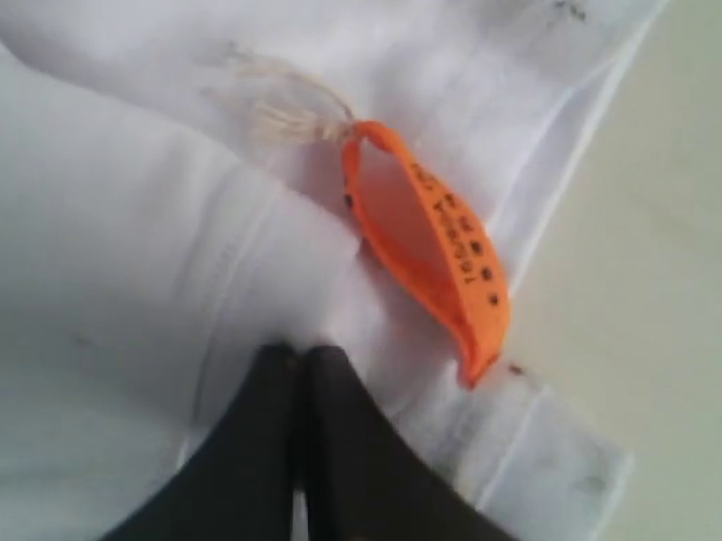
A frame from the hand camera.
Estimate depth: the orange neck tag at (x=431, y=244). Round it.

About 5 in.

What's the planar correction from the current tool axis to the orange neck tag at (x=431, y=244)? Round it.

The gripper should go 1 in right and 1 in up.

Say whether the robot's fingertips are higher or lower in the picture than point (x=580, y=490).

The robot's fingertips are higher in the picture.

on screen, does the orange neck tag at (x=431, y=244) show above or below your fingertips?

The orange neck tag at (x=431, y=244) appears above the fingertips in the camera image.

